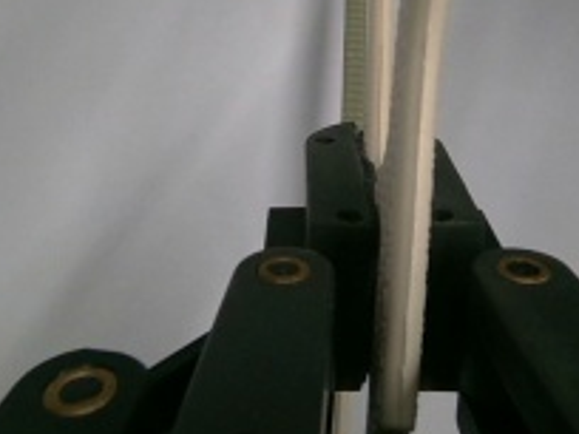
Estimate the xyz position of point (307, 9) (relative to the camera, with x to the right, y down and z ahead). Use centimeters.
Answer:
(0.6, -6.1, 17.8)

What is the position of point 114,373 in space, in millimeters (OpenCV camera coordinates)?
(-18, 16, 65)

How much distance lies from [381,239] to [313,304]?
14mm

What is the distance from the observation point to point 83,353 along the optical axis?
2.69 inches

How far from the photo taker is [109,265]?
141 mm

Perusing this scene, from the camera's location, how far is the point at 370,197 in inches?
3.70

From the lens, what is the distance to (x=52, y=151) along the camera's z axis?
0.143 m

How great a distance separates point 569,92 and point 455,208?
0.145 meters

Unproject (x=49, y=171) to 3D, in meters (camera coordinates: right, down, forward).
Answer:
(-0.054, -0.010, 0.142)

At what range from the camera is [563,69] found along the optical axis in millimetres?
210

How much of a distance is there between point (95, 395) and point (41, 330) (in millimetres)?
77

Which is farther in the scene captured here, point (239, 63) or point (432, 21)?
point (239, 63)

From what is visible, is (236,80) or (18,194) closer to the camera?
(18,194)

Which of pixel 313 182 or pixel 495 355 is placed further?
pixel 313 182

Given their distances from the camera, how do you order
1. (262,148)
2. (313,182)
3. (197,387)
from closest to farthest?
(197,387) → (313,182) → (262,148)

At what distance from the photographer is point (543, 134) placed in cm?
19.8

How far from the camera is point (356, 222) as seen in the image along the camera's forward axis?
0.086 meters

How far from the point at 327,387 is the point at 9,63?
0.119 m

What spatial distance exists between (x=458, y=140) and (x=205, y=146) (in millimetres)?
78

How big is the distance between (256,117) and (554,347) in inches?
4.49

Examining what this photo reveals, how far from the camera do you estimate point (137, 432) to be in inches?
2.44

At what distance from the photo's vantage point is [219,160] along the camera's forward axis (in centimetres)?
15.7

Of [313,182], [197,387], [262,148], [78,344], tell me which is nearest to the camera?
[197,387]
